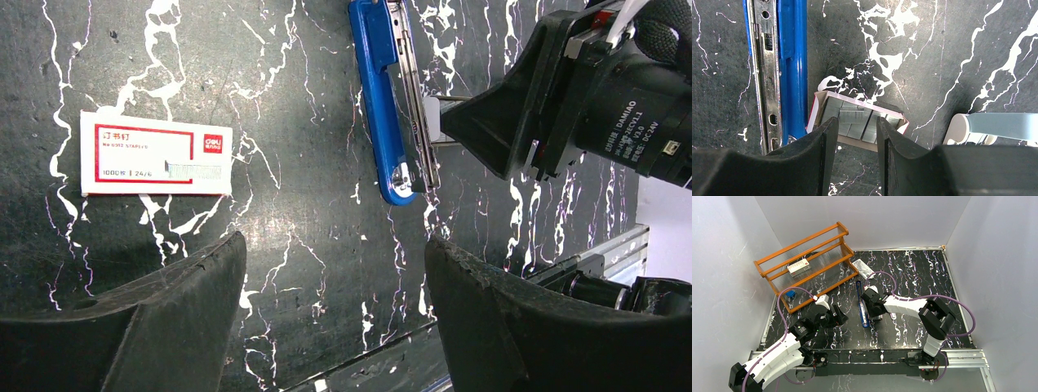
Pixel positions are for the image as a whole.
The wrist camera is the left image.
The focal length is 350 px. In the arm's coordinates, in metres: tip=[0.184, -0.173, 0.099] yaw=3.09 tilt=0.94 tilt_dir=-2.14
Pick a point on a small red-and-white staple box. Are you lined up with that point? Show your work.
Small red-and-white staple box: pixel (155, 153)
Where the gripper would land if lowered straight down: (255, 215)
Error right in the image ≈ -0.057 m
Error up in the image ≈ 0.037 m
Image right, in the arm's axes = (cos(yaw), sin(yaw)) = (cos(3.09), sin(3.09)) = (-0.999, 0.052)
Image up, in the arm's axes = (-sin(yaw), cos(yaw)) = (-0.052, -0.999)
Move = error right × image right + error up × image up = -0.057 × (-0.999, 0.052) + 0.037 × (-0.052, -0.999) = (0.055, -0.040) m
New position = tip + move = (0.184, -0.173) + (0.055, -0.040) = (0.239, -0.213) m
Distance to move = √(0.055² + (-0.040)²) = 0.068 m
Lined up (within 0.02 m)? 0.068 ≥ 0.02, so no
